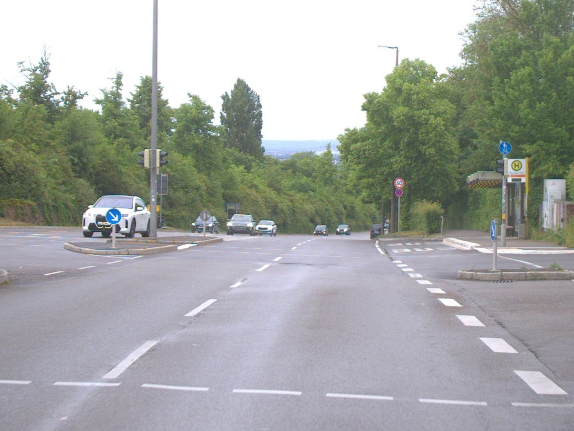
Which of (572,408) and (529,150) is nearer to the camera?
(572,408)

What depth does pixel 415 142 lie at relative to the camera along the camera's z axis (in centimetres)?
7983

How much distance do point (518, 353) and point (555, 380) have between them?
2189 millimetres

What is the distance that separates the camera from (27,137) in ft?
258

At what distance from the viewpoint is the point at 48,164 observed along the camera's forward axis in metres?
76.4

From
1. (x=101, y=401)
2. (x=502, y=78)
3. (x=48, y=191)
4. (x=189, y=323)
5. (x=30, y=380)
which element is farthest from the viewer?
(x=48, y=191)

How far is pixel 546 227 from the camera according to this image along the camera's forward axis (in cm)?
5464

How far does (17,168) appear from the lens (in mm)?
74840

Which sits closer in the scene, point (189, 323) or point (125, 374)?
point (125, 374)

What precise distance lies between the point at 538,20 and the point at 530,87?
4.86 metres

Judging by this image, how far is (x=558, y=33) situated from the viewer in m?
56.0

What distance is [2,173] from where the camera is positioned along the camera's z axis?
74204mm

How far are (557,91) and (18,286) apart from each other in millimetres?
36067

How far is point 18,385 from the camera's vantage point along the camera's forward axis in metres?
11.6

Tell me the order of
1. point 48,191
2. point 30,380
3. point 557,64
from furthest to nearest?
1. point 48,191
2. point 557,64
3. point 30,380

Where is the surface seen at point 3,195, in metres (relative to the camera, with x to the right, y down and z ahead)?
(-15.06, -1.05, 73.96)

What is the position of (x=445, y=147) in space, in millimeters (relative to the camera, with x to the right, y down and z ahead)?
(8878, -3800, 78330)

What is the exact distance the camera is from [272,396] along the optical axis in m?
11.2

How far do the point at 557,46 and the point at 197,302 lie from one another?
38.6 metres

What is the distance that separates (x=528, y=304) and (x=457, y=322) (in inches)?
141

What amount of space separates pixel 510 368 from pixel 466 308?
7005 mm

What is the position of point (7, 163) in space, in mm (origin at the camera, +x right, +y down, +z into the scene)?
(-14974, -2741, 74713)

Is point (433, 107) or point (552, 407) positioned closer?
point (552, 407)
